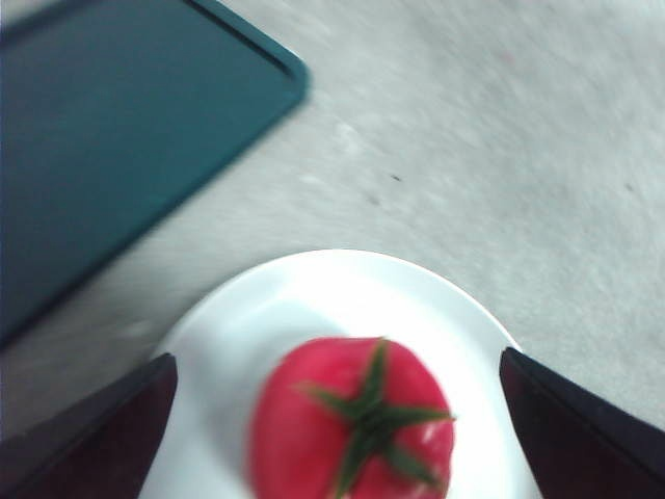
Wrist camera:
Q1. gripper right or left of the plate located at (239, 321)?
A1. Right

Q2. Tell me whether the tomato located at (354, 426) is left or right of the plate located at (239, 321) in the image.
A2. Right

Q3. Destination is the tomato located at (354, 426). Moving the plate located at (239, 321) there: closer to the camera or farther from the camera?
A3. Closer

Q4. Toward the tomato located at (354, 426) in the image: is the plate located at (239, 321) moved up or down?
A4. Down

